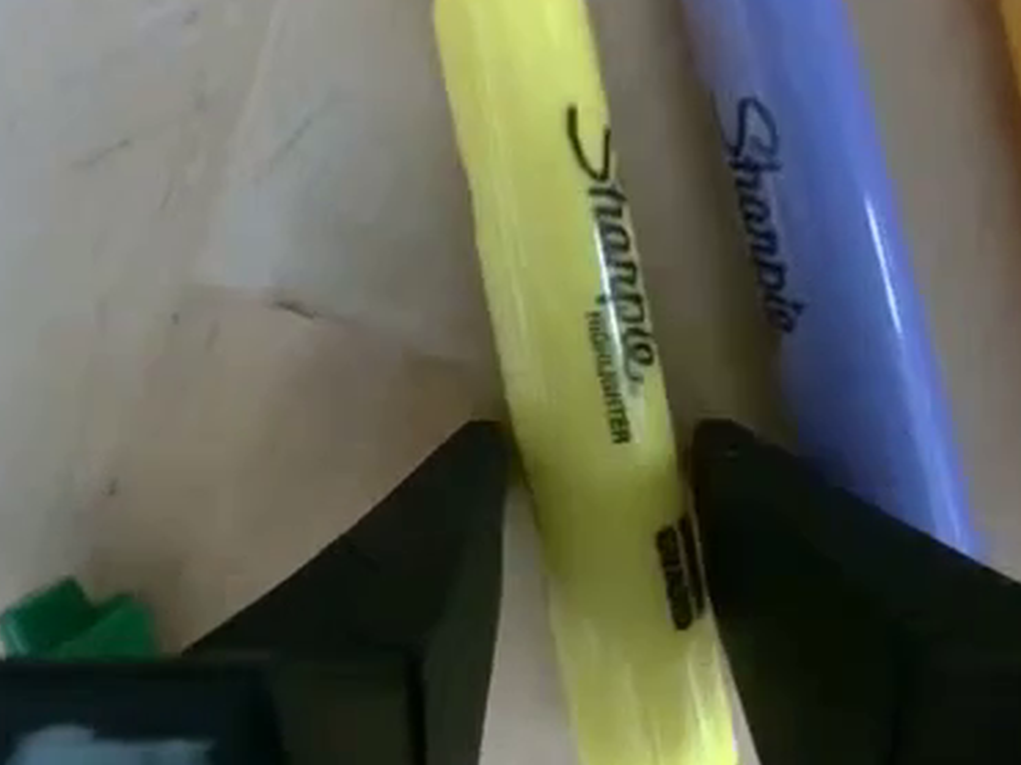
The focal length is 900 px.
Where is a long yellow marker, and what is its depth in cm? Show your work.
Location: (568, 298)
Edges: (494, 324), (646, 294)
Apparent size = √((646 - 494)² + (324 - 294)²) = 155 px
True size ≈ 1.6 cm
Distance from the camera = focal length · true size / apparent size = 900 · 1.6 / 155 = 9.3 cm
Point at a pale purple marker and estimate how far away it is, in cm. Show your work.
Location: (769, 20)
Edges: (742, 208), (885, 170)
Apparent size = √((885 - 742)² + (208 - 170)²) = 148 px
True size ≈ 1.6 cm
Distance from the camera = focal length · true size / apparent size = 900 · 1.6 / 148 = 9.7 cm
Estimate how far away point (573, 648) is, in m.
0.098
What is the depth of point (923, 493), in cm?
9.9
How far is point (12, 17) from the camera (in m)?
0.106
